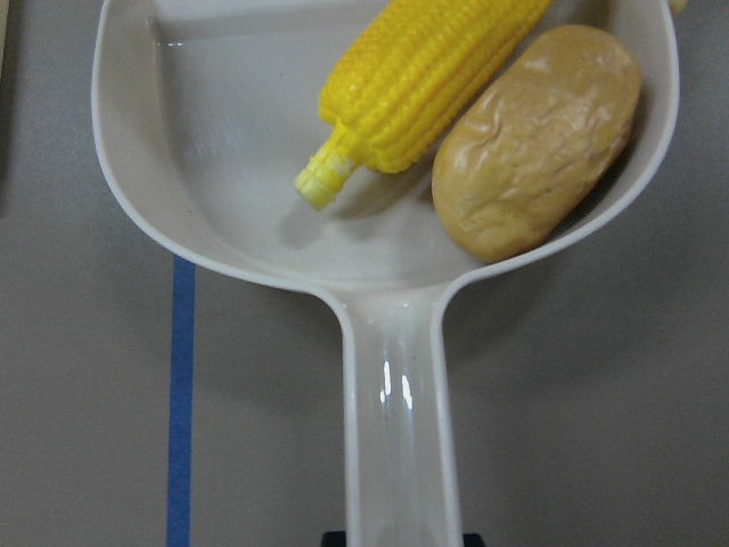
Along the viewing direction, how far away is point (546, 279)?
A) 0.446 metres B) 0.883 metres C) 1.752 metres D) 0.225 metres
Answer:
D
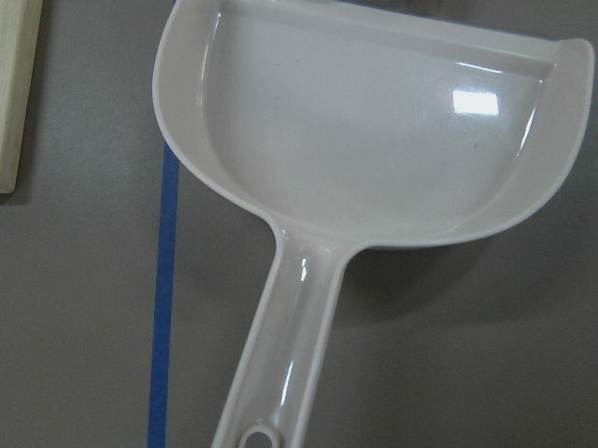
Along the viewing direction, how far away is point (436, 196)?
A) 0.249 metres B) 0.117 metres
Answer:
A
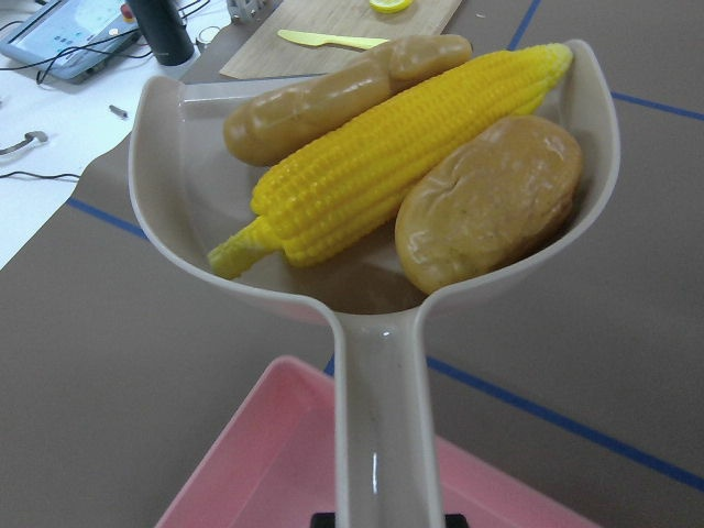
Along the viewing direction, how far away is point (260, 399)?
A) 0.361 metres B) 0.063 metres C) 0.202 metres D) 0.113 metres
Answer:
A
